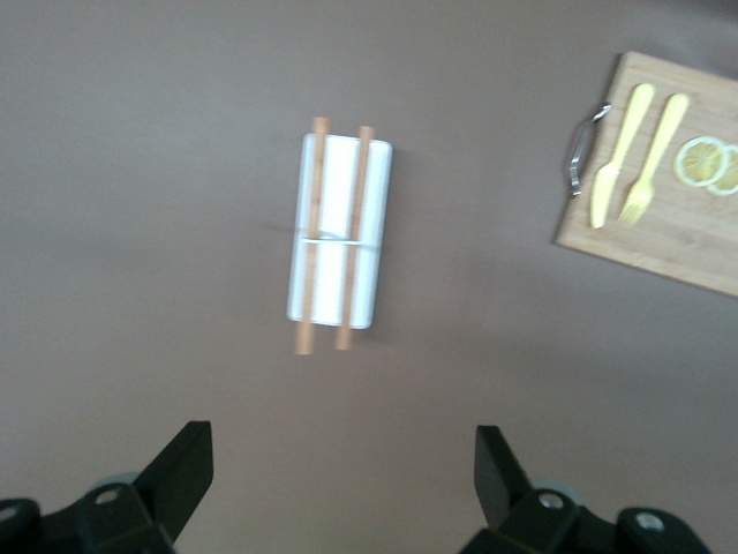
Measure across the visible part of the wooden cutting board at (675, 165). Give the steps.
Real size ≈ 24.0 cm
Endpoints: (646, 269), (702, 72)
Size in pixels = sqrt((702 - 646)^2 + (269 - 72)^2) = 205 px
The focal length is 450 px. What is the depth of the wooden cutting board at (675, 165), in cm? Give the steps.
Distance from the camera = focal length * real size / size in pixels = 450 * 24.0 / 205 = 52.7 cm
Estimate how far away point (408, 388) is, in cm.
60.9
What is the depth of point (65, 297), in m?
0.596
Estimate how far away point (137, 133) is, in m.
0.558
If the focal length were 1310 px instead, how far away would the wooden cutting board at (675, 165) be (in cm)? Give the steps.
Distance from the camera = focal length * real size / size in pixels = 1310 * 24.0 / 205 = 153.4 cm
